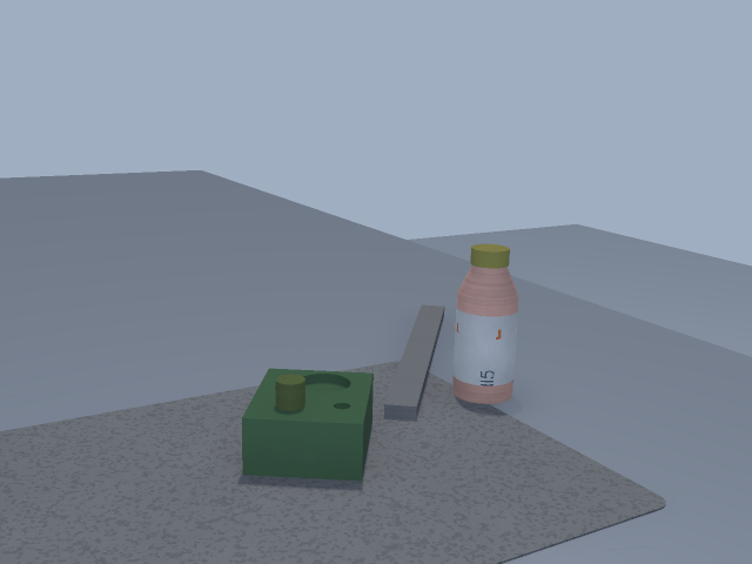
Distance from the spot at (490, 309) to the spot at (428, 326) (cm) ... 18.9
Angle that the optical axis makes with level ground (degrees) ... 14
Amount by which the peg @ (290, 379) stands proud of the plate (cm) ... 1.8
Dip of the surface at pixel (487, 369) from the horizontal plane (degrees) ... 90
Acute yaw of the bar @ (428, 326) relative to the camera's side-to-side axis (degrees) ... 82
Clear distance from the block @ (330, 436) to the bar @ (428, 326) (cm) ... 1.5
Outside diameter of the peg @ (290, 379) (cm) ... 1.9
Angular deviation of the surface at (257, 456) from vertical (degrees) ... 0
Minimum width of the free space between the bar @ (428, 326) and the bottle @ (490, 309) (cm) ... 2.3
